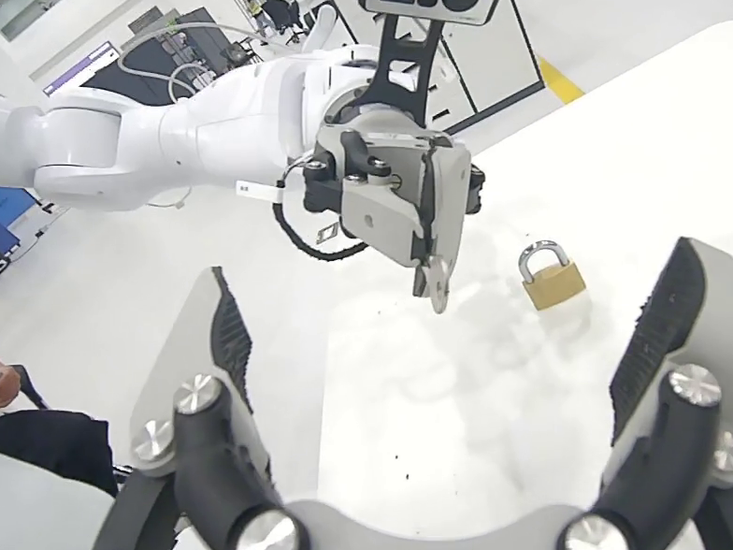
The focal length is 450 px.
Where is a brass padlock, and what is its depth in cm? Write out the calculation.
Position in the image: (559, 282)
Edges: (523, 285), (571, 261)
Apparent size = √((571 − 523)² + (285 − 261)²) = 54 px
Actual size ≈ 4.1 cm
Distance = focal length × actual size / apparent size = 450 × 4.1 / 54 = 34.2 cm
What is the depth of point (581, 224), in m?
0.422
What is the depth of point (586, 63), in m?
2.404
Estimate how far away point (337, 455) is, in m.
0.377
